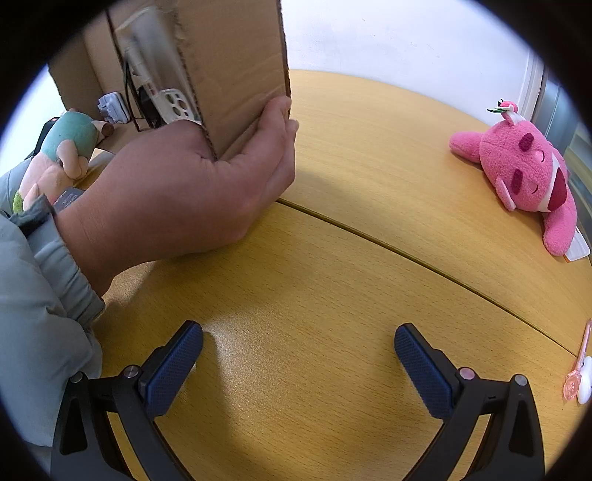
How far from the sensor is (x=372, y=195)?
0.182 m

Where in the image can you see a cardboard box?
(237, 70)

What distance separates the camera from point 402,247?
14.9cm

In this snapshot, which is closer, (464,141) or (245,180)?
(245,180)

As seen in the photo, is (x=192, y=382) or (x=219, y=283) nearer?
(x=192, y=382)

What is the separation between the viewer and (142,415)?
40 millimetres

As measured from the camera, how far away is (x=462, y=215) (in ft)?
0.568

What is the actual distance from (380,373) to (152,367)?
4.10 inches

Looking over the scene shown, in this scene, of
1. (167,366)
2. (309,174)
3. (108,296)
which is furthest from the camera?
(309,174)

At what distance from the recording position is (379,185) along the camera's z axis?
0.191m

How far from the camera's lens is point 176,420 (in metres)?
0.083

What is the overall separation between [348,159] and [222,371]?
0.218 meters

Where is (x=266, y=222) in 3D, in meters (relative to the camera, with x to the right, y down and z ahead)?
(-0.023, -0.025, 0.162)

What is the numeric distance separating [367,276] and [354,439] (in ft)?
0.308

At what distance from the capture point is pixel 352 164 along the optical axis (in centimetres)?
21.3

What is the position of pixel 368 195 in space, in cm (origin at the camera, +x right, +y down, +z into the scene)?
(6.0, -5.1, 18.2)

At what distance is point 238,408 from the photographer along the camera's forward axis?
9.0 centimetres

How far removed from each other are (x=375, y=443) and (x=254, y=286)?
110 millimetres

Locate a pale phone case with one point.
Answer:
(174,107)
